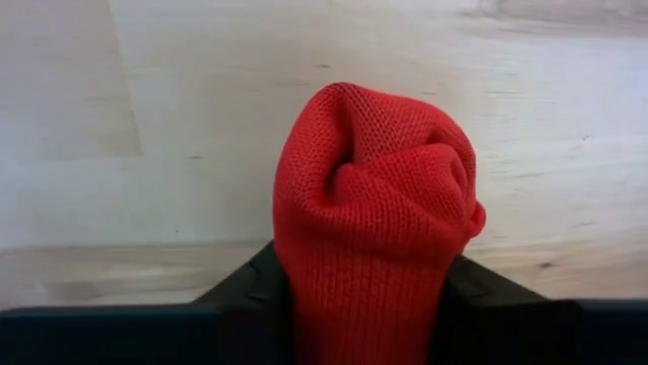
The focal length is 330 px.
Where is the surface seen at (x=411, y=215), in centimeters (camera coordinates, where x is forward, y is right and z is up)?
(6.6, 1.8, -0.7)

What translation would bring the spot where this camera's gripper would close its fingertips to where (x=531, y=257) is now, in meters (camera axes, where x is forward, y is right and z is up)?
(0.018, 0.070, -0.012)

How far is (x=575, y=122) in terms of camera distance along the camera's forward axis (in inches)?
4.17

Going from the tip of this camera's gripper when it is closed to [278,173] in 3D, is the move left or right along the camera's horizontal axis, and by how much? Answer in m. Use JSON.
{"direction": "left", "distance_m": 0.020}

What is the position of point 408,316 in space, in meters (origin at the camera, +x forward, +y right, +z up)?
(0.070, 0.019, -0.029)

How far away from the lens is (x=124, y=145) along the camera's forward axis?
0.094 meters

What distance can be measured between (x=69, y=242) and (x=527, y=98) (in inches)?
5.94

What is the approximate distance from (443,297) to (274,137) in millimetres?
61

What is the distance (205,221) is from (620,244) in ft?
0.519

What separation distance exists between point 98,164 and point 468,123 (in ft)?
0.366

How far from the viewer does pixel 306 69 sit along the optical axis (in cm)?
9.1

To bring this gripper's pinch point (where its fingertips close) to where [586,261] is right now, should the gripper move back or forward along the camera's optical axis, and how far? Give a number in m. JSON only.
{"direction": "forward", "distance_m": 0.022}

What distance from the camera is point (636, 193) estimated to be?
0.120 meters

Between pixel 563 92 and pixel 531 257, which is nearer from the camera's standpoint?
pixel 563 92

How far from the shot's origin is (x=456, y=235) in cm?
6.9

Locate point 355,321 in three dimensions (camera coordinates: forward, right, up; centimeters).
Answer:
(7.0, 0.7, -3.0)

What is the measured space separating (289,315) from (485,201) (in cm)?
8.1

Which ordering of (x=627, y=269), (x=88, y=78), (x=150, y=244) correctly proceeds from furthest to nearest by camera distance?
(x=627, y=269), (x=150, y=244), (x=88, y=78)

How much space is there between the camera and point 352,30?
3.47 inches

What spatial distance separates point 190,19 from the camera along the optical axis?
0.083 metres

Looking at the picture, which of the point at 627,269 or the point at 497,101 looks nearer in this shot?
the point at 497,101

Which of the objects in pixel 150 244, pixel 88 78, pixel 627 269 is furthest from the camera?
pixel 627 269

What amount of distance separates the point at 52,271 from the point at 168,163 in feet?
0.186

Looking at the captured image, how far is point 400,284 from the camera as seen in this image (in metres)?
0.069

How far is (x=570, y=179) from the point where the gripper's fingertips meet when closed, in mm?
79

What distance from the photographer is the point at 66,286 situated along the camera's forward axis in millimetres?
110
